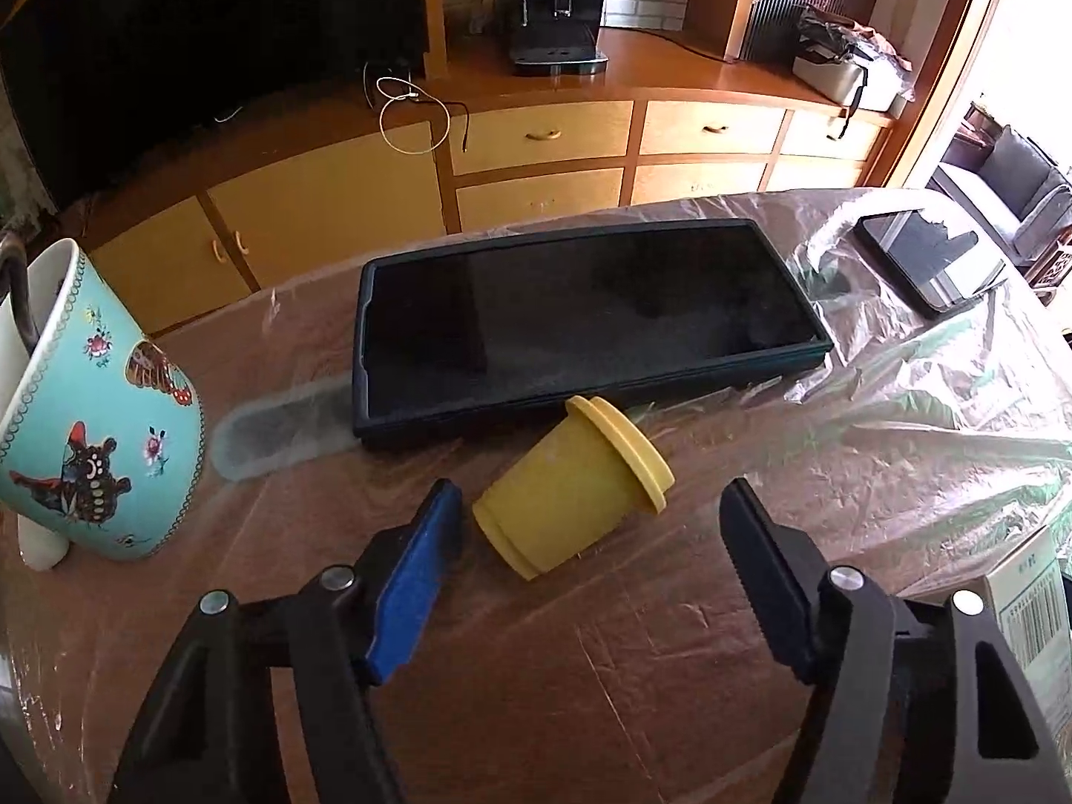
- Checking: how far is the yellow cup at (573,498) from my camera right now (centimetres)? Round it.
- Looks like 10 cm.
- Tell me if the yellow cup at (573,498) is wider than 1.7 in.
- No.
